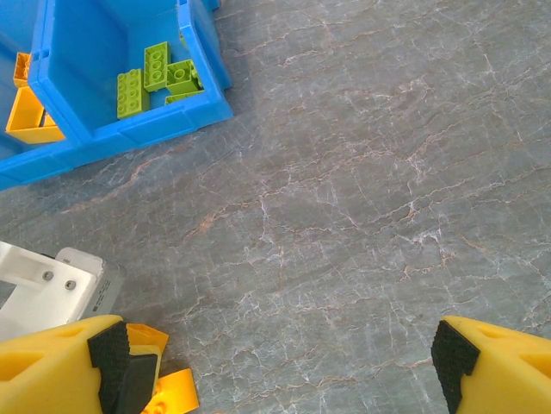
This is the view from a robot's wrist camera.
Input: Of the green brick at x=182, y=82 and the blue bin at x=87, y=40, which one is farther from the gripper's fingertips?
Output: blue bin
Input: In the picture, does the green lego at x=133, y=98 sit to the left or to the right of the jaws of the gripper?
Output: left
